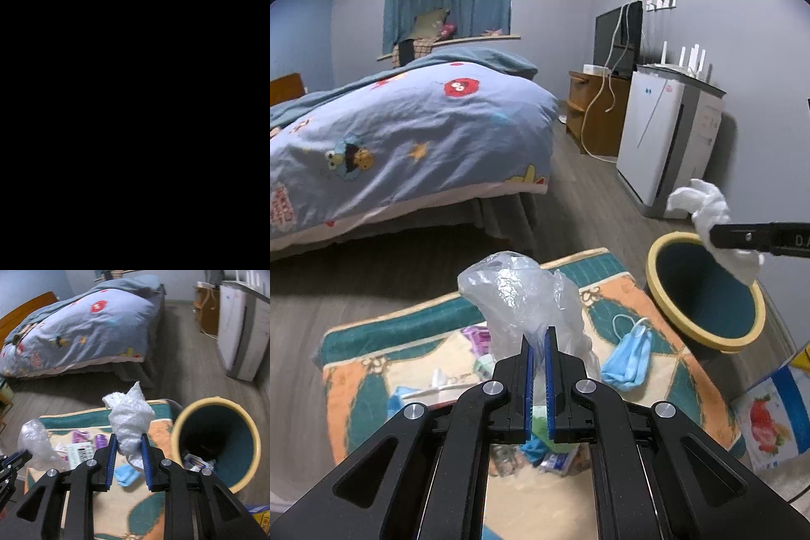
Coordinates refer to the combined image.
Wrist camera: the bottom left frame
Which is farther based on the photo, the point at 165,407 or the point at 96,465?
the point at 165,407

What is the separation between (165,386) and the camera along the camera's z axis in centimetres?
73.4

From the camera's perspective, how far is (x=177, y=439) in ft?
0.926

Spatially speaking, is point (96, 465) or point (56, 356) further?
point (56, 356)

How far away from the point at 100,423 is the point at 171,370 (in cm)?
61.2

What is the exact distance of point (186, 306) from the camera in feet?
5.903

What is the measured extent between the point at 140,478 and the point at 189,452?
243 mm

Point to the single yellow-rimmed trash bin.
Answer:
(256, 438)

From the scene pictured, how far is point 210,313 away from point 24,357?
1684mm

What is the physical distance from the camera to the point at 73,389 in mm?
875

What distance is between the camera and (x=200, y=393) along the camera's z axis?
2.168 ft

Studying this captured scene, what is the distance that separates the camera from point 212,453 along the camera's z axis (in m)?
0.404

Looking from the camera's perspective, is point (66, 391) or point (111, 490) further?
point (66, 391)

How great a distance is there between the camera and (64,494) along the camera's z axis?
59 millimetres

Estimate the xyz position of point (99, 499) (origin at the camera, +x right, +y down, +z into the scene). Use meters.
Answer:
(-0.085, 0.235, 0.253)

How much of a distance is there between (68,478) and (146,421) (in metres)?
0.082

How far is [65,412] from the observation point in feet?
2.501

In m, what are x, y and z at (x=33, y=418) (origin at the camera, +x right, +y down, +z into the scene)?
(-0.793, 0.101, 0.802)
